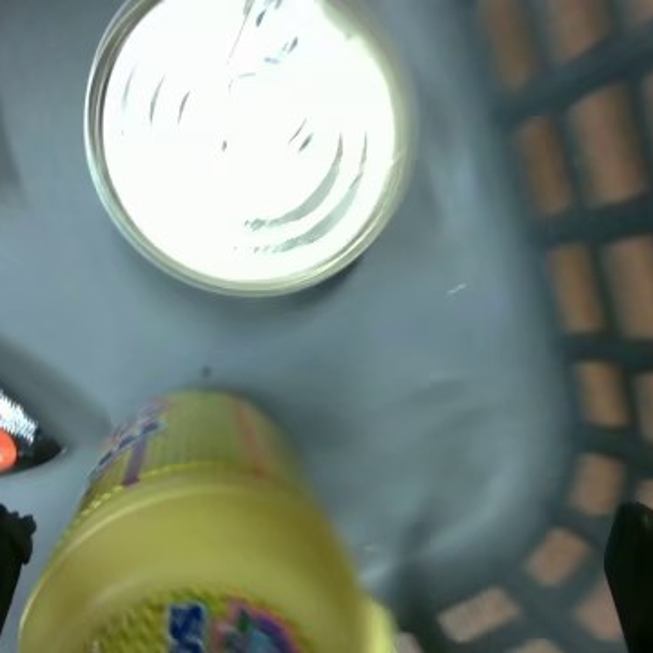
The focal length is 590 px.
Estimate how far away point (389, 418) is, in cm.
18.4
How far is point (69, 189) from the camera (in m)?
0.160
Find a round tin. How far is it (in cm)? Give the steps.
Position in the image: (247, 115)
Edge pixels: (87, 147), (409, 147)
Span in pixels = 409 - 87 = 322 px
Real span: about 7.3 cm
Depth = focal length * real span / span in pixels = 590 * 7.3 / 322 = 13.4 cm
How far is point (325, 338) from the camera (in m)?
0.178
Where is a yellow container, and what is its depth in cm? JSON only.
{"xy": [198, 565], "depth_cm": 7.9}
